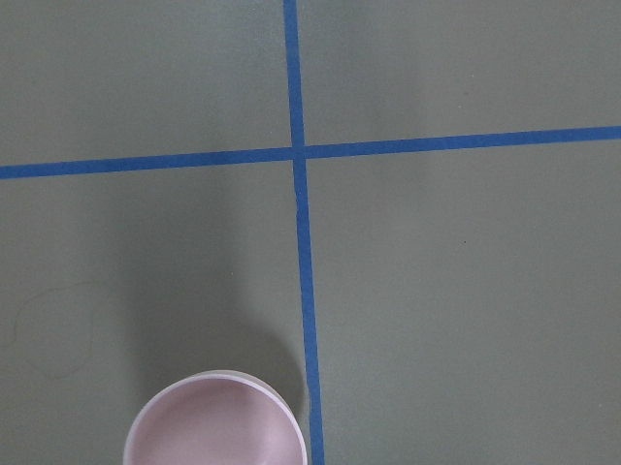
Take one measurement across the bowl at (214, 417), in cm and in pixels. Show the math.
True size ≈ 10.4 cm
Edges: (136, 418), (294, 418)
Apparent size = 294 − 136 = 158 px
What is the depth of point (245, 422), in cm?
35.0
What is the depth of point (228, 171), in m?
0.35
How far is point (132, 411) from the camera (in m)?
0.35
